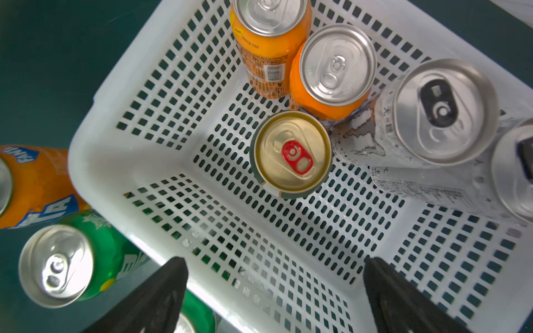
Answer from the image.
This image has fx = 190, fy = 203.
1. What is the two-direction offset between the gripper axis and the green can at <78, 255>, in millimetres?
Left 142 millimetres / down 30 millimetres.
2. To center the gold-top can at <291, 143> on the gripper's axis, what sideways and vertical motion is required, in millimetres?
Right 13 millimetres / up 40 millimetres.
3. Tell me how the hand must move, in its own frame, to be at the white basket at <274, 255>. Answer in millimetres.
Right 3 millimetres / down 96 millimetres / forward 84 millimetres.
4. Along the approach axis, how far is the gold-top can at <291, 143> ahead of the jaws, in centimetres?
6.2 centimetres.
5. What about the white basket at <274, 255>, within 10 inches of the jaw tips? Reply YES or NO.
YES.
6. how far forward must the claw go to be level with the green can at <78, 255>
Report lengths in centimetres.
3.0 centimetres.
